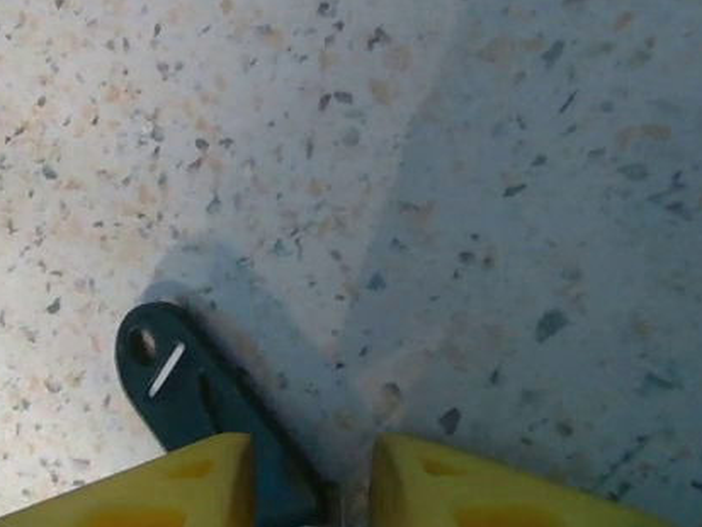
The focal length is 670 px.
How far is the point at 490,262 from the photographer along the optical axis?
3.39 inches

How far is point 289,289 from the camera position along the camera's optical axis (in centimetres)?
10.0

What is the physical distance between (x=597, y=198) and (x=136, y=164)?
7.5 cm

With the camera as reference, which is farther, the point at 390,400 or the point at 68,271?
the point at 68,271

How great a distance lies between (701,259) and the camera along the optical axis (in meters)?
0.075

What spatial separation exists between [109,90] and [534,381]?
85 mm

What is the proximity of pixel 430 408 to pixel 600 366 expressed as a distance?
0.074ft

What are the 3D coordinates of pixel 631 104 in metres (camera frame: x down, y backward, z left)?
(-0.018, -0.077, -0.032)

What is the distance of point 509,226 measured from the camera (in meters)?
0.085

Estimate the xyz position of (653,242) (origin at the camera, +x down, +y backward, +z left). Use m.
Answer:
(-0.002, -0.077, -0.034)

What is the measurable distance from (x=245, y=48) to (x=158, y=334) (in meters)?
0.048

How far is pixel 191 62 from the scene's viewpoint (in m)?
0.106

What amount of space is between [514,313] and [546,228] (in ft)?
0.037

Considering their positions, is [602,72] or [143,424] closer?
[602,72]

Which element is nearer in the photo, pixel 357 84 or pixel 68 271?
pixel 357 84

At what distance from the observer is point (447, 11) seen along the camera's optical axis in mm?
86

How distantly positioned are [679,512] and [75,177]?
0.350 ft

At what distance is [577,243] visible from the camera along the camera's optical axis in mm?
81

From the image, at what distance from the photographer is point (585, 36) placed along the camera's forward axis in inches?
3.09

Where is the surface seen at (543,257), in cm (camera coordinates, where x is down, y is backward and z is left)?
(-0.1, -8.3, -2.3)

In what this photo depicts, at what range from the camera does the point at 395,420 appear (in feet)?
0.309
